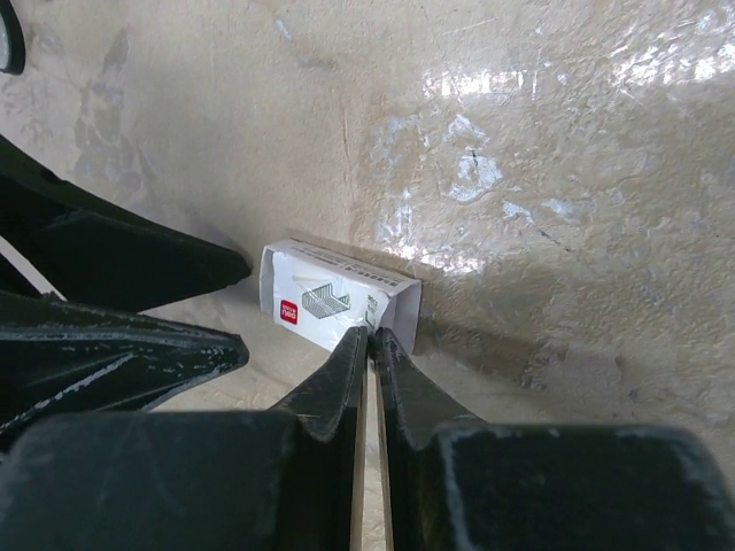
### Let me know the depth of the spot at pixel 480,378.
[1] 8.2 centimetres [2] 14.7 centimetres
[2] 14.7 centimetres

### Let me know the depth of the spot at pixel 420,410.
[1] 4.7 centimetres [2] 22.1 centimetres [3] 7.9 centimetres [4] 13.2 centimetres
[3] 7.9 centimetres

### Let me know the depth of the spot at pixel 601,108.
[1] 16.9 centimetres [2] 10.7 centimetres [3] 26.6 centimetres [4] 6.8 centimetres
[2] 10.7 centimetres

